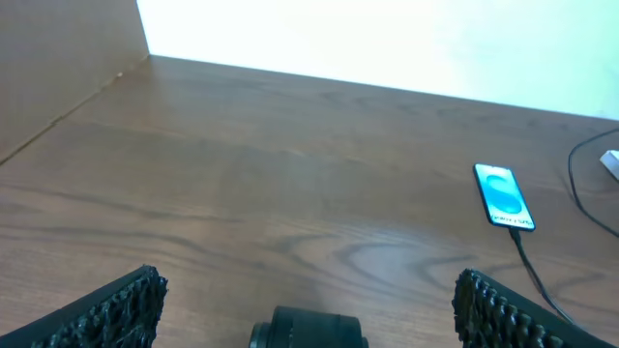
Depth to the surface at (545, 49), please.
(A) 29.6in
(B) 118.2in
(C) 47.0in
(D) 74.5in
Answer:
A
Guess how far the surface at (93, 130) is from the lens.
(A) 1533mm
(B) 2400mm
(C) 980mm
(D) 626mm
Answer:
D
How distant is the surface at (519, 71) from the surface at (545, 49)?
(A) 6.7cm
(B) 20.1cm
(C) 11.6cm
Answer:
A
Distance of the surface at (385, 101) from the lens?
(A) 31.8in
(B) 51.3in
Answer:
A
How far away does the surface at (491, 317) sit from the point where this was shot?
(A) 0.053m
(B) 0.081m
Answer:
B
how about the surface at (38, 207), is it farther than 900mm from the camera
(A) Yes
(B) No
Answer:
B
